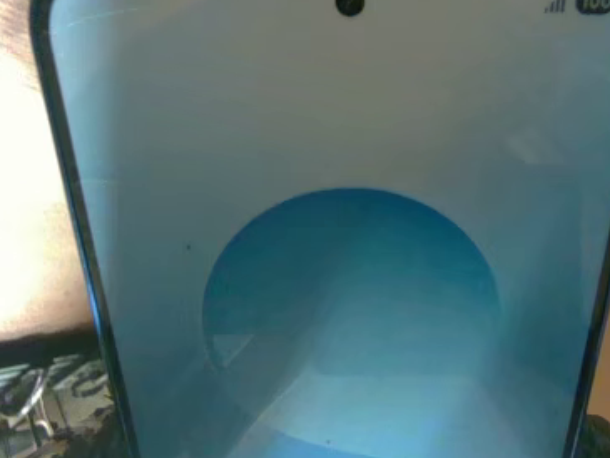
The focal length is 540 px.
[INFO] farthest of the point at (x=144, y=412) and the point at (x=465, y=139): the point at (x=144, y=412)
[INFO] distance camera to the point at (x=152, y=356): 3.3 in
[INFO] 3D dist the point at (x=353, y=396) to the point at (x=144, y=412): 1.3 in
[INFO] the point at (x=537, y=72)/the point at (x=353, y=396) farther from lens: the point at (x=353, y=396)
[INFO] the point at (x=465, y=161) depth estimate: 2.7 in
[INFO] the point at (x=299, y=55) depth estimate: 2.6 in
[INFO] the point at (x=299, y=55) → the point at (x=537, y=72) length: 1.1 in
